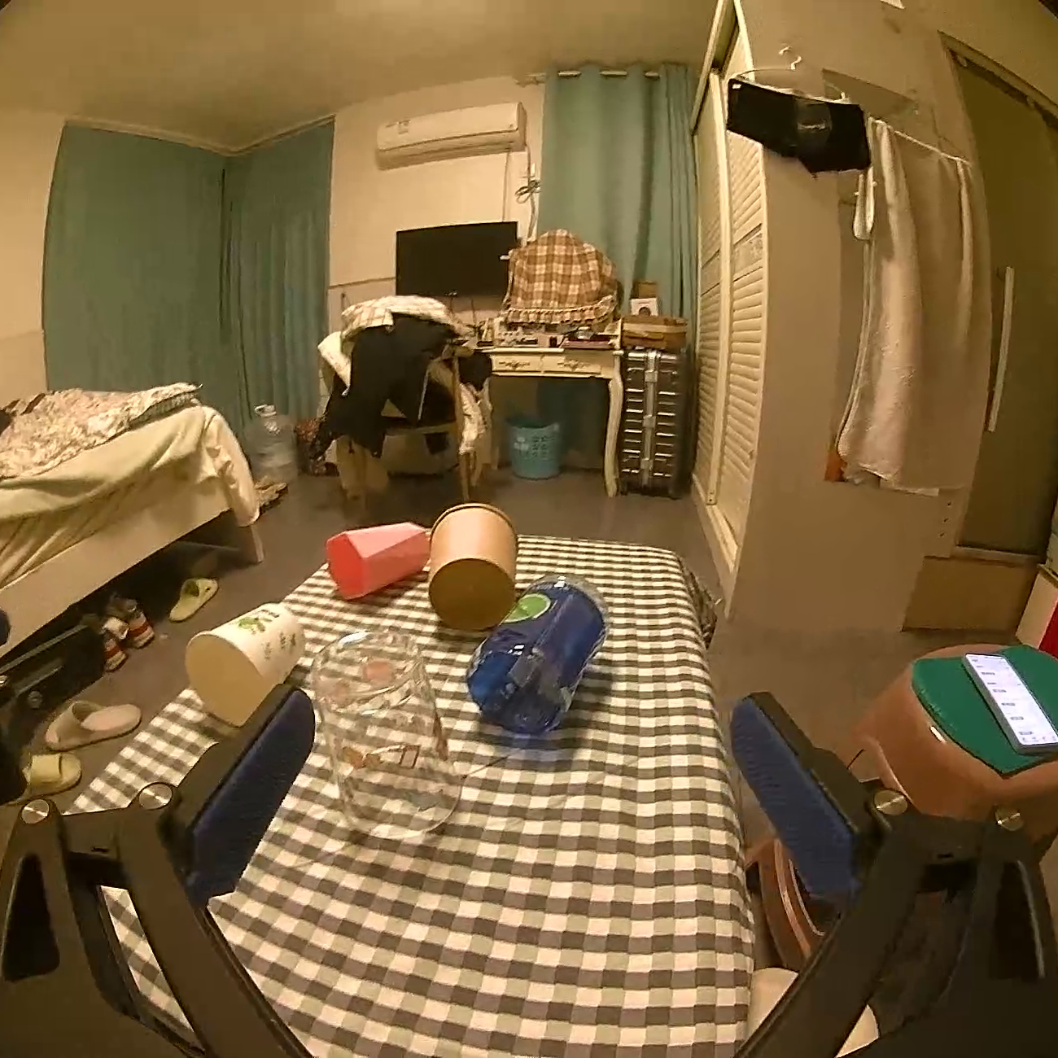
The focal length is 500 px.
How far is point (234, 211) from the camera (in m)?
2.680
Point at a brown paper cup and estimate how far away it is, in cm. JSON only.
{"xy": [473, 566], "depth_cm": 40.3}
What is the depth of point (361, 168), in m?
2.451
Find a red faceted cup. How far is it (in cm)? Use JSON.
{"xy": [377, 558], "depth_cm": 46.0}
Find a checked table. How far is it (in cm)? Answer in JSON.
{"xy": [566, 896], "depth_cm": 19.7}
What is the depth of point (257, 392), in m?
3.265
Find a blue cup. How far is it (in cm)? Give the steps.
Location: (538, 656)
Opposite edges: (492, 632), (582, 677)
Span in pixels = √((582 − 492)² + (677 − 632)²) = 101 px
Real span ≈ 6.3 cm
Distance = focal length × real span / span in pixels = 500 × 6.3 / 101 = 31.2 cm
